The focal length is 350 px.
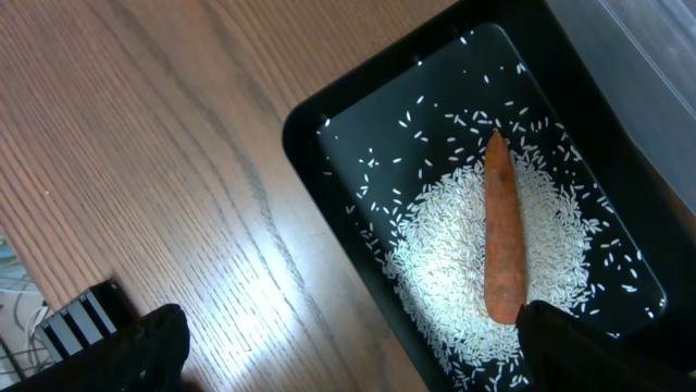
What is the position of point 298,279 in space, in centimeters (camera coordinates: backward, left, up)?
(-27.5, 4.1, -6.4)

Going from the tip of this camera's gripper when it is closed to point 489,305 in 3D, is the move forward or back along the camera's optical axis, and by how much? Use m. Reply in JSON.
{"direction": "forward", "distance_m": 0.144}

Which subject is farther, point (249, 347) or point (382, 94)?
point (249, 347)

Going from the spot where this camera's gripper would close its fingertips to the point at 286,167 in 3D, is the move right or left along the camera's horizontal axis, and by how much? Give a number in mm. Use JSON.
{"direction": "left", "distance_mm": 48}

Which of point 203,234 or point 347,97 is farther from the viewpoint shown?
point 203,234

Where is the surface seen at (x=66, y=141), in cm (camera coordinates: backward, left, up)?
(-28.7, 23.3, 4.6)

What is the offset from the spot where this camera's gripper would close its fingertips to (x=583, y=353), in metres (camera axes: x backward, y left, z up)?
(0.028, -0.046, 0.004)

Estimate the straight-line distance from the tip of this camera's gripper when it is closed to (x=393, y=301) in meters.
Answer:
0.176

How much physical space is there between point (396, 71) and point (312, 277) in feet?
0.542

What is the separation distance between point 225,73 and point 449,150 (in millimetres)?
179

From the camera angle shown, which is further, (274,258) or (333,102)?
(274,258)

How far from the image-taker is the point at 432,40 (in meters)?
0.242

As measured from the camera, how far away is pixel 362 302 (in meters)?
0.271

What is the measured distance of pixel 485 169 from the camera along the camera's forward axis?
24.2 centimetres

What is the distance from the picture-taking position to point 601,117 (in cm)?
22.6

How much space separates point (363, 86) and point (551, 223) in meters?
0.166

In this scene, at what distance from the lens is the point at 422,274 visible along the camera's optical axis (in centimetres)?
26.1

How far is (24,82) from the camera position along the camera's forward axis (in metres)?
0.289

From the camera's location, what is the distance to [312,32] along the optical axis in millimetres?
262

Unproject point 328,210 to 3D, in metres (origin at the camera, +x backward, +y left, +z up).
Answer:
(-0.252, 0.016, -0.010)

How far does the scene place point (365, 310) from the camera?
271 millimetres

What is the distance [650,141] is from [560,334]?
24.6cm

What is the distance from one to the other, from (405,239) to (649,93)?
7.76 inches

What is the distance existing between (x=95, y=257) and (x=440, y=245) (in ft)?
0.919

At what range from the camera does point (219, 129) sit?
0.274 metres
